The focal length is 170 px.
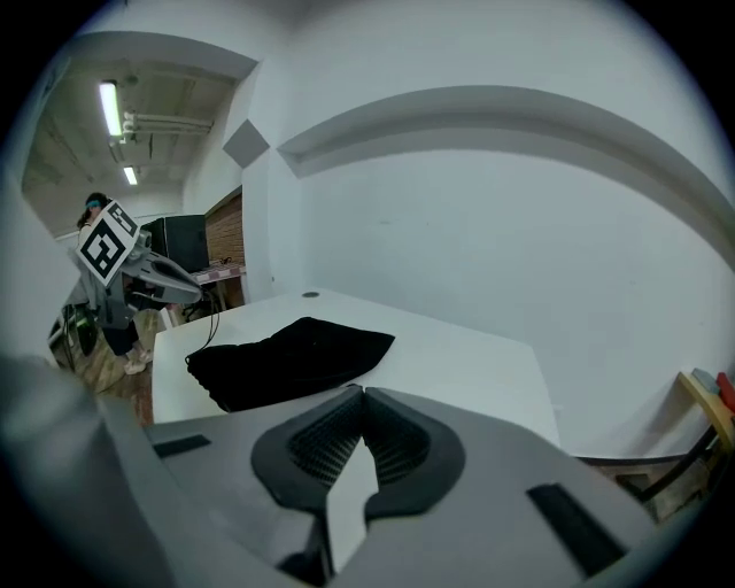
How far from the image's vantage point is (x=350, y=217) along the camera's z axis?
2.480 feet

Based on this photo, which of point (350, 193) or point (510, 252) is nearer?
point (510, 252)

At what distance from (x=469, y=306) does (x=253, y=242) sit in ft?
3.97

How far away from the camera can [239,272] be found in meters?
1.28

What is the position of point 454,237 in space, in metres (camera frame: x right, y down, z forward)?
(0.306, -0.219, 0.560)

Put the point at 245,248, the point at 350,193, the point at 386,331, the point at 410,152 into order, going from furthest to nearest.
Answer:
the point at 245,248 → the point at 350,193 → the point at 410,152 → the point at 386,331

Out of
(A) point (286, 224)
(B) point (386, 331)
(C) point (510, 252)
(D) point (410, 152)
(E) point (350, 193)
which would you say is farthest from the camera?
(A) point (286, 224)

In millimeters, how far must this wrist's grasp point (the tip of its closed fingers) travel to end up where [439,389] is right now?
197

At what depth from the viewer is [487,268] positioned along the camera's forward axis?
52.7cm

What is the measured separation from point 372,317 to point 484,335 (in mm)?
300

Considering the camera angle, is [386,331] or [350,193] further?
[350,193]

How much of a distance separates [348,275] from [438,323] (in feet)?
1.71

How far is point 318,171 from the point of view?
77.4 centimetres

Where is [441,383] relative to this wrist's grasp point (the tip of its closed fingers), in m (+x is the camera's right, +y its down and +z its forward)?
(0.126, 0.084, 0.146)

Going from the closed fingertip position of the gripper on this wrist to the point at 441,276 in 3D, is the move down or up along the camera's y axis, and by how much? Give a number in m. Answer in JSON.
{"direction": "up", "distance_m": 0.137}

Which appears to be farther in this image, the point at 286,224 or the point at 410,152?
the point at 286,224

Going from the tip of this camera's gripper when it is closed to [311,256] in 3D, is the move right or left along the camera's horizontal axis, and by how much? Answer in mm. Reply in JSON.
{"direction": "left", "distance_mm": 316}

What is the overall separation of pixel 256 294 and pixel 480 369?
1.27 m

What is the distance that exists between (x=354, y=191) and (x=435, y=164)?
1.196 ft

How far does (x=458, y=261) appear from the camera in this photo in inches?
22.58

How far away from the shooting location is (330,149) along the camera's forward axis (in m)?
0.70

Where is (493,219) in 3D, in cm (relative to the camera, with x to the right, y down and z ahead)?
(41.8, -26.3, 47.6)

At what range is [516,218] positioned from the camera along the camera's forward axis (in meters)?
0.43

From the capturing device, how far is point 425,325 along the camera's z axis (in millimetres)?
442

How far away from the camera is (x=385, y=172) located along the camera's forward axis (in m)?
0.62

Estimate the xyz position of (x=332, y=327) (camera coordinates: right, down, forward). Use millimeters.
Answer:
(-85, 70, 404)

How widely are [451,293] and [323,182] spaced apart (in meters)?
0.81
